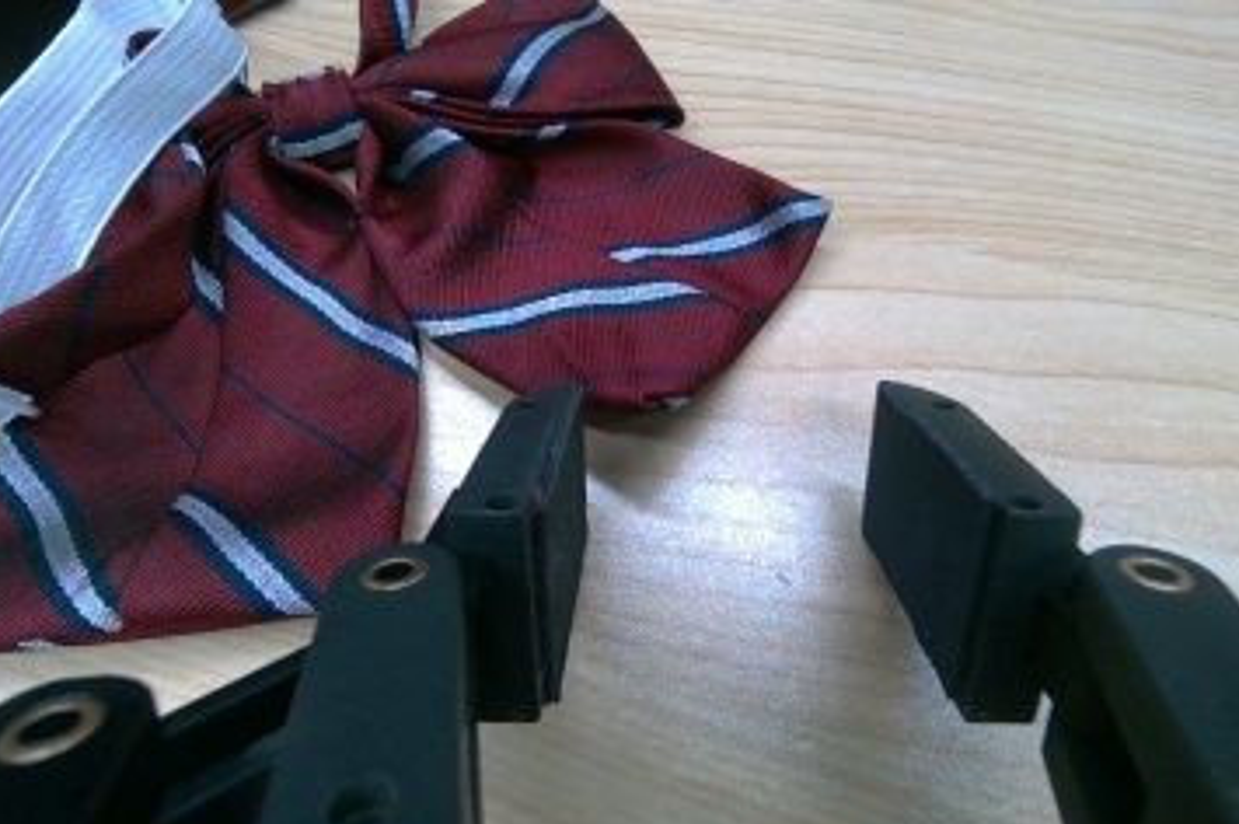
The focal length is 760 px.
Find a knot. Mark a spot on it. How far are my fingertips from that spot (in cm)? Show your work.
Where the fingertips would meet: at (725, 462), depth: about 11.2 cm
Knot: at (315, 103), depth: about 13.4 cm
Forward = object depth - fingertip depth = 13.4 - 11.2 = 2.2 cm
Right of the fingertips: about -7.1 cm
Down from the fingertips: about -6.3 cm
Distance = sqrt(forward^2 + right^2 + down^2) = sqrt(2.2^2 + (-7.1)^2 + (-6.3)^2) = 9.7 cm
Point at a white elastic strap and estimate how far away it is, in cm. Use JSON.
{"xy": [57, 148], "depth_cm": 11.2}
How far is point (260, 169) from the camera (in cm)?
13.2
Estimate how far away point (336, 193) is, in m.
0.14
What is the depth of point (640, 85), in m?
0.14
